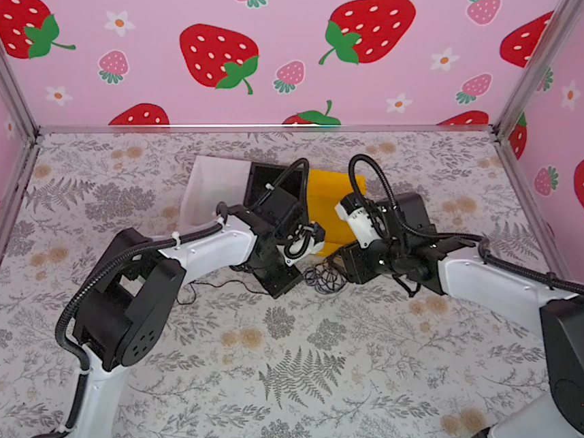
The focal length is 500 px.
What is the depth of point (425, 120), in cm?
128.2
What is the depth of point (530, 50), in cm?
110.8
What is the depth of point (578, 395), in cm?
47.0
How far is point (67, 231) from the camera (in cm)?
104.8
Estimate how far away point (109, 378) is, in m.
0.561
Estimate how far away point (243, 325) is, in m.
0.915
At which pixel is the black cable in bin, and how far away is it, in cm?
(269, 208), 80.2 cm
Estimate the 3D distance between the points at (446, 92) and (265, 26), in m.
0.476
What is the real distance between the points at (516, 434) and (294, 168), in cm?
47.6
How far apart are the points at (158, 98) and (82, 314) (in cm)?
73.1
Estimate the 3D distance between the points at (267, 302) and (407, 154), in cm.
51.9
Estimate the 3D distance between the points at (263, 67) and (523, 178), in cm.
68.1
